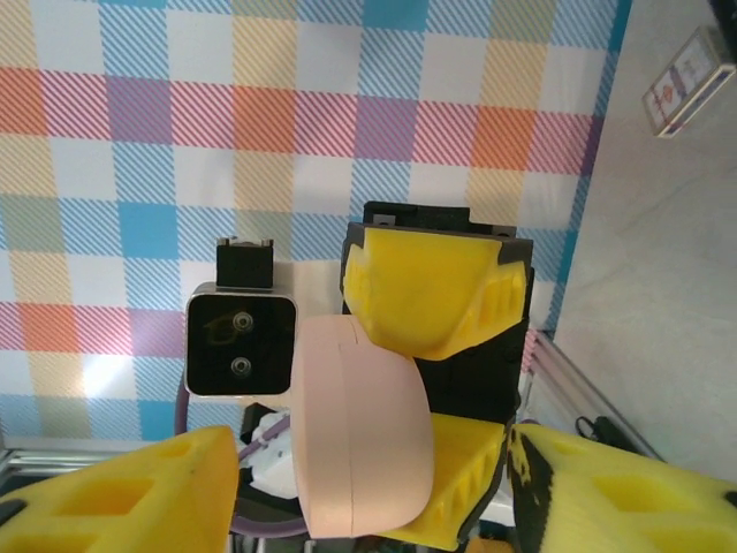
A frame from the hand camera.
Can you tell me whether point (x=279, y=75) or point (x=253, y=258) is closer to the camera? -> Point (x=253, y=258).
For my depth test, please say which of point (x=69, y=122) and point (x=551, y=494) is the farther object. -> Point (x=69, y=122).
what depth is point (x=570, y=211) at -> 71 cm.
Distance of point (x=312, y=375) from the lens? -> 9 cm.
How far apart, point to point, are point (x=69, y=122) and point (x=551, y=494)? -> 77 cm.
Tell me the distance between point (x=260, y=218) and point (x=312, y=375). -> 63 cm.
